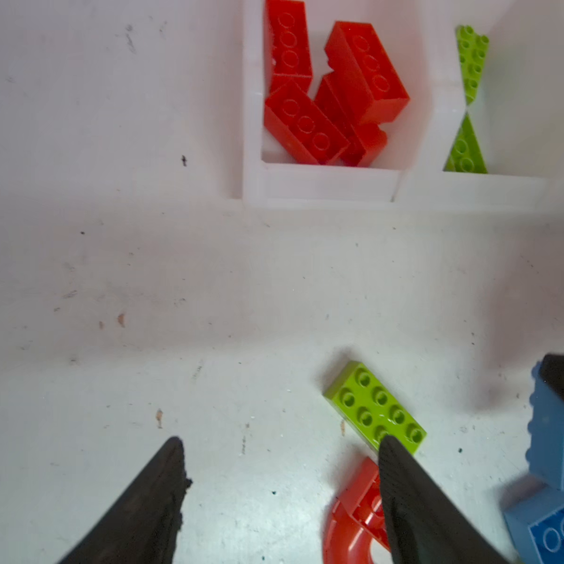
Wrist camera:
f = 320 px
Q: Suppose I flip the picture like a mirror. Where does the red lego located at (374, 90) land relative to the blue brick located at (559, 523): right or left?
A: Right.
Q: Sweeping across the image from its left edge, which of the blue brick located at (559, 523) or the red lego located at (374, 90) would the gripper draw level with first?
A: The red lego.
